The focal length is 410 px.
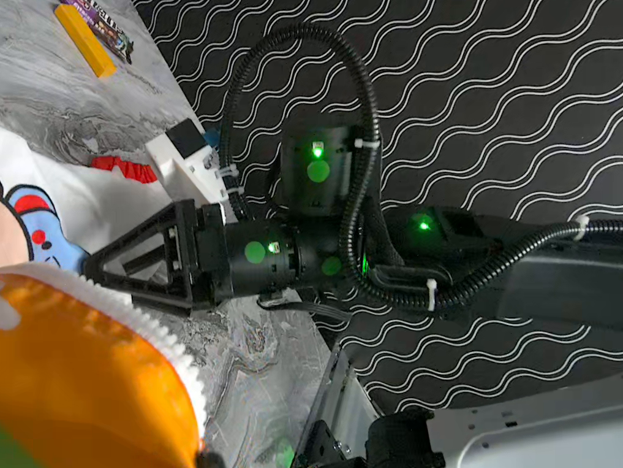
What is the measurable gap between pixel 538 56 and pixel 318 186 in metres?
0.442

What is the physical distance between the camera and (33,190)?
0.235 metres

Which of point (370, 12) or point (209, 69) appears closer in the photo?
point (370, 12)

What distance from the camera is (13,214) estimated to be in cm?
21.7

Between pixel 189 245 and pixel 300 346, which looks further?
pixel 300 346

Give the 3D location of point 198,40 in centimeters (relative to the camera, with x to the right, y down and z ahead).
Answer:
(-20.5, -32.6, 71.5)

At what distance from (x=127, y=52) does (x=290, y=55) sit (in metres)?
0.262

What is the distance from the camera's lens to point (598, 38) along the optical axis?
585 mm

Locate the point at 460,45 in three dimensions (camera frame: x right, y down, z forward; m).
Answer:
(0.186, -0.235, 0.620)

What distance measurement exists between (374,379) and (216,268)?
56.1cm

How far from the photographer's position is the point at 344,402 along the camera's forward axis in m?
0.673

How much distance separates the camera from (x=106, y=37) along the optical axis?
50.5 cm

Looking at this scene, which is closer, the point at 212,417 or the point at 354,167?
the point at 354,167

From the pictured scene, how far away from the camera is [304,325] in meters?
0.671

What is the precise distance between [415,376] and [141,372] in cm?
70.8

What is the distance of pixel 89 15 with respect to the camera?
19.12 inches

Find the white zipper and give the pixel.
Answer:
[168, 335]

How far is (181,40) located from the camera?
0.724m
